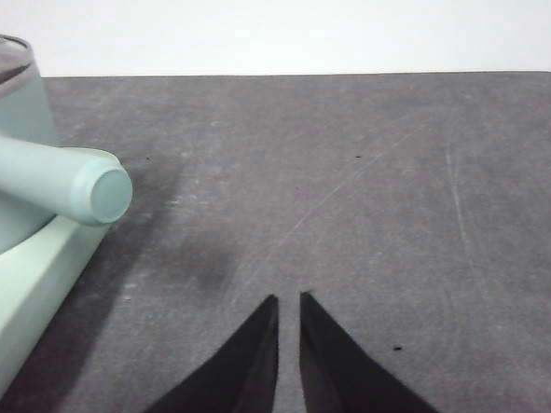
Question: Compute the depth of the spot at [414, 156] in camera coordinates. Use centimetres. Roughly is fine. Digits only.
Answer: 44

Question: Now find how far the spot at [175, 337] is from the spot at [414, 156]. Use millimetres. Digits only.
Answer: 310

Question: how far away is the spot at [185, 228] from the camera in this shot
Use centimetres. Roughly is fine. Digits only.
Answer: 35

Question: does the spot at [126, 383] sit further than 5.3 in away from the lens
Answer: yes

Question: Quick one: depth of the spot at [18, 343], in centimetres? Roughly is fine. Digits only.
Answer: 21

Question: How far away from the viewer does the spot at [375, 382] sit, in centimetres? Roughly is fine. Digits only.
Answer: 8

